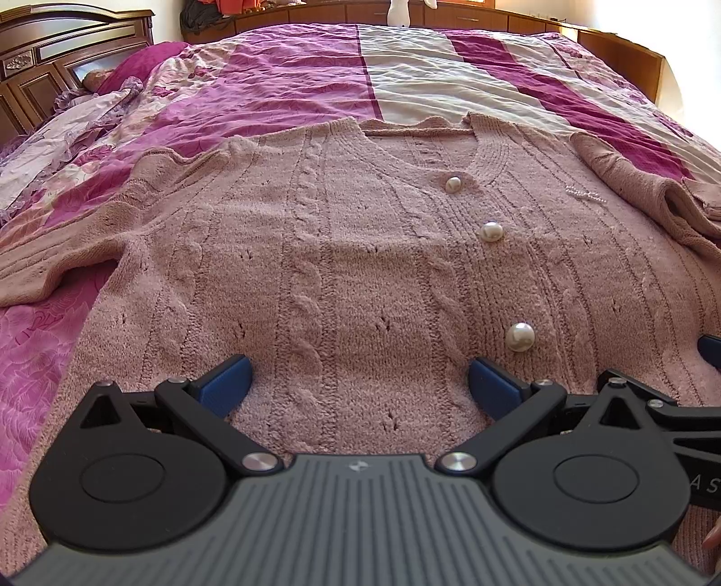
Q: Pick the farther one: the surface at (500, 188) or the magenta-and-cream striped bedspread at (405, 67).
A: magenta-and-cream striped bedspread at (405, 67)
Q: Pick the farther one: the surface at (265, 345) or the surface at (444, 280).
A: surface at (444, 280)
Q: Pick the farther one: the surface at (108, 361) or the surface at (581, 124).
A: surface at (581, 124)
